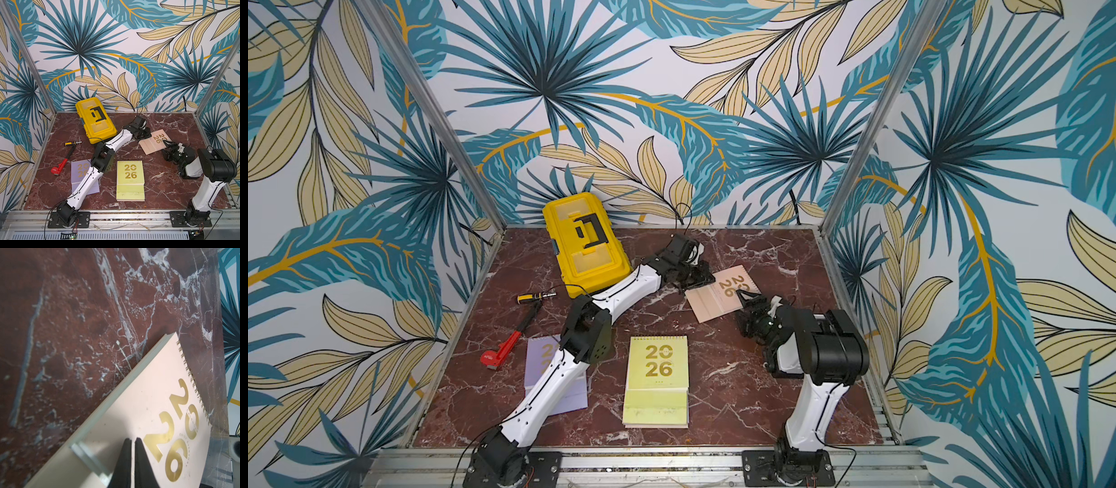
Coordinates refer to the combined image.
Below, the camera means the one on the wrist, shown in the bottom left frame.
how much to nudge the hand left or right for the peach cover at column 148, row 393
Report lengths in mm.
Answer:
Roughly 14 millimeters right for the peach cover at column 148, row 393.
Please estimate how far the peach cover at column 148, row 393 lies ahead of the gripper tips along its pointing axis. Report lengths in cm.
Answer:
Still 3.5 centimeters.
